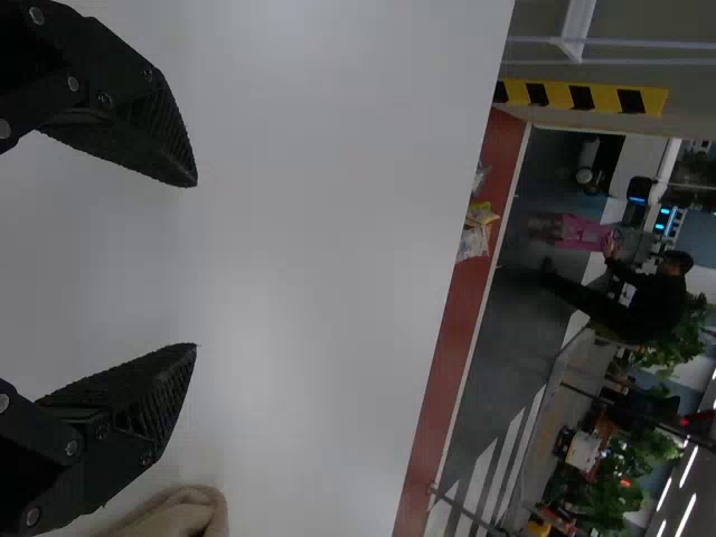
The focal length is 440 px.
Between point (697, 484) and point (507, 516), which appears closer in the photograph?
point (507, 516)

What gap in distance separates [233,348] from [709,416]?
691.5 cm

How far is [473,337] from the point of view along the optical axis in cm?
324.4

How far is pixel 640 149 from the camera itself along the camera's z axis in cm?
371.8

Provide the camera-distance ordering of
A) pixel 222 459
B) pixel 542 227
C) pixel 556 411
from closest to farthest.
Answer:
pixel 222 459
pixel 542 227
pixel 556 411

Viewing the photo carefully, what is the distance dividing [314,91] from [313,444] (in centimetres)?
32.9

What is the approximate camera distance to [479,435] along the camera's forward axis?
13.752 ft

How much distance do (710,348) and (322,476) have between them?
1242.3 centimetres

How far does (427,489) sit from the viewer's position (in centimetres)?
346.9

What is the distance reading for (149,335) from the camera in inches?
10.37

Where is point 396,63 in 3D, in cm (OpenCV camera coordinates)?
(3.3, -16.7, 36.2)

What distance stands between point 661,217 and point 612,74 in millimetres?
7000

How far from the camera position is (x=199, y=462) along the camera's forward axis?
0.33m

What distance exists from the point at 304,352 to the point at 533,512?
30.012 ft

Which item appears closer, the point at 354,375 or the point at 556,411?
the point at 354,375

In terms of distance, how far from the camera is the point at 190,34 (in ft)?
0.75

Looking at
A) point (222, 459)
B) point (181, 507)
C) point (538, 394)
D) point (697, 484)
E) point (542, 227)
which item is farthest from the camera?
point (697, 484)

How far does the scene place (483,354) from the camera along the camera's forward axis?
3.56 m

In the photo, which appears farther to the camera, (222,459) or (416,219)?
(416,219)

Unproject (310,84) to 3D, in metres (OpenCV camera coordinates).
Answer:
(-0.032, -0.123, 0.300)

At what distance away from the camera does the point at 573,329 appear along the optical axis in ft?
22.21

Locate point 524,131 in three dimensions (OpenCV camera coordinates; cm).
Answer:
(107.6, -85.7, 282.2)

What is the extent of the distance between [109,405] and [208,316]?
0.15 m
